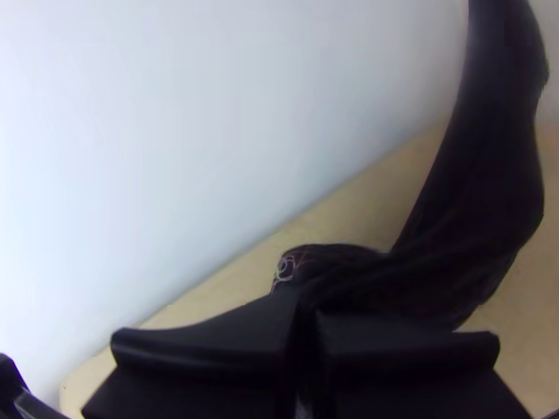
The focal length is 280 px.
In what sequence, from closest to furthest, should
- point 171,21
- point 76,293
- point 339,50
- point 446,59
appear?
1. point 171,21
2. point 76,293
3. point 339,50
4. point 446,59

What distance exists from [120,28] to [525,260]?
682 millimetres

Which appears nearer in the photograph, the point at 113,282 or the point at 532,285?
the point at 532,285

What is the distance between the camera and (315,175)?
611 mm

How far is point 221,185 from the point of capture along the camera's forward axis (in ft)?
1.712

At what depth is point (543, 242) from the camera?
23.8 cm

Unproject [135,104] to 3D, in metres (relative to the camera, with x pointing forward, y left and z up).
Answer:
(0.402, 0.245, 0.176)

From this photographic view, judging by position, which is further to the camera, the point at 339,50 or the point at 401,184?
the point at 339,50

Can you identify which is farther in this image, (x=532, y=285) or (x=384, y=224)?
(x=384, y=224)

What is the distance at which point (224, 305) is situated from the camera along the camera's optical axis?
384 millimetres

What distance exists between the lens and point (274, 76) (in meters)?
0.493

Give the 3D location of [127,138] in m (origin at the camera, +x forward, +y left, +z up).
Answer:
(0.415, 0.261, 0.121)

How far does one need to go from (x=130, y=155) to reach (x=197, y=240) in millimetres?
211

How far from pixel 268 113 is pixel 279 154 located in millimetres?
86

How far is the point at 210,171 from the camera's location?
0.504 meters

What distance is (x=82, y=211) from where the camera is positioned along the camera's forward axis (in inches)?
16.23

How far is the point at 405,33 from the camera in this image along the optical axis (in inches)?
23.14

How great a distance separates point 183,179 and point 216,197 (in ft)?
0.245

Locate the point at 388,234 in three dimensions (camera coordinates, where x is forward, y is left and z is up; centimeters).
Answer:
(37.4, -15.5, -3.5)

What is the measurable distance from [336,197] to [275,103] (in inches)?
8.56

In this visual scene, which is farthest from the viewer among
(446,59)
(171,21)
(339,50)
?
(446,59)

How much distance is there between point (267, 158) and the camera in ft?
1.792

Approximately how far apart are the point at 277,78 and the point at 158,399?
541 millimetres
